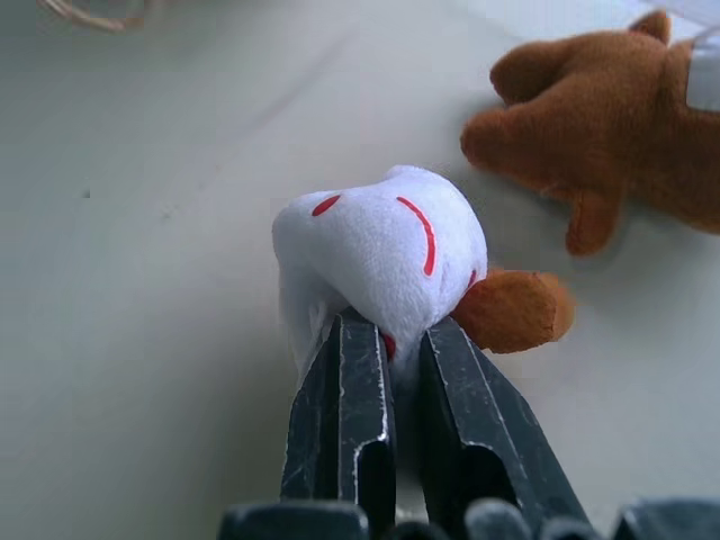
What's the depth to point (631, 63) (millimetres)? A rough figure will do. Say it as you would aloud.
Answer: One hundred forty-seven millimetres
Estimate the camera's range to the white plush toy at (376, 253). [millimetres] A rough figure will do. Say it as you would aloud.
Answer: Seventy-nine millimetres
If I'm looking through this camera, how far away is point (494, 330) (millimetres)? A rough figure will do. Say it as you would aloud.
Answer: Ninety-three millimetres
Which is farther from the spot the photo was taken from, point (604, 79) or point (313, 372)?
Answer: Point (604, 79)
